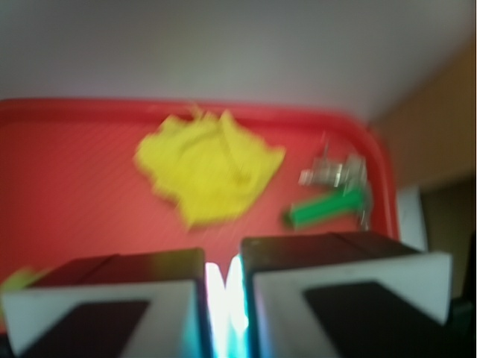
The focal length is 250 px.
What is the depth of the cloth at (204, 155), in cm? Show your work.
True span ≈ 12.4 cm
Opposite edges: (167, 118), (252, 204)
Span in pixels = sqrt((252 - 167)^2 + (204 - 118)^2) = 121 px
Distance from the camera = focal length * true span / span in pixels = 250 * 12.4 / 121 = 25.6 cm
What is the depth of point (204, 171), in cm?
24.3
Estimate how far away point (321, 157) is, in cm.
25.6
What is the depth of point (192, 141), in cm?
24.7
